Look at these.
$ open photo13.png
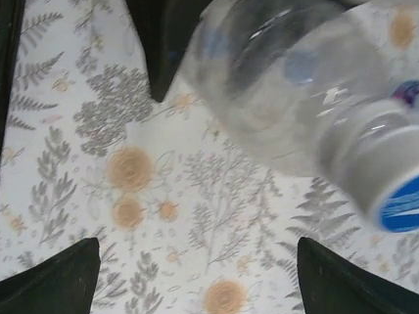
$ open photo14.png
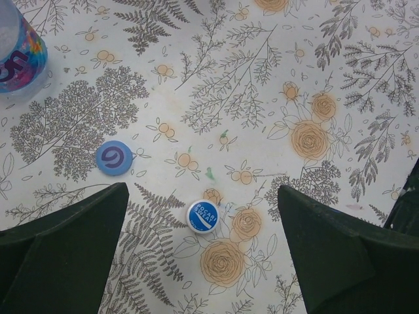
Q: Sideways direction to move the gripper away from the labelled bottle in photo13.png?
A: left
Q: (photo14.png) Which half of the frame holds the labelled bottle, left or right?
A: left
